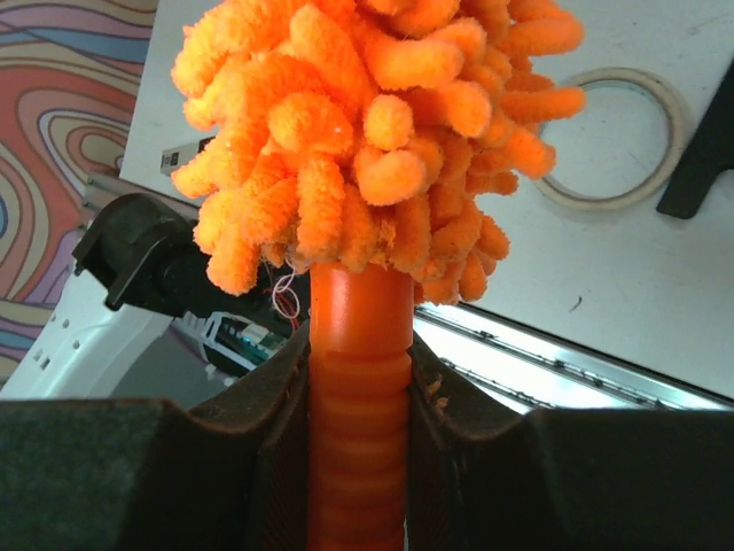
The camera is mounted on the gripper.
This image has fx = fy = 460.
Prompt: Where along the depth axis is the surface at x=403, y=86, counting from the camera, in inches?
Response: 3.4 inches.

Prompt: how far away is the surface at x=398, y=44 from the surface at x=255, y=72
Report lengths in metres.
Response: 0.027 metres.

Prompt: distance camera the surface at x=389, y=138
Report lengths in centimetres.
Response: 8.4 centimetres.

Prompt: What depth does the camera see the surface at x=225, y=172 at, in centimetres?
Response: 8.6 centimetres.

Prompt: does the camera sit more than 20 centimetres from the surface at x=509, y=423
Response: Nope.

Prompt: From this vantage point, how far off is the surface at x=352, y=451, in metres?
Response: 0.103 metres.

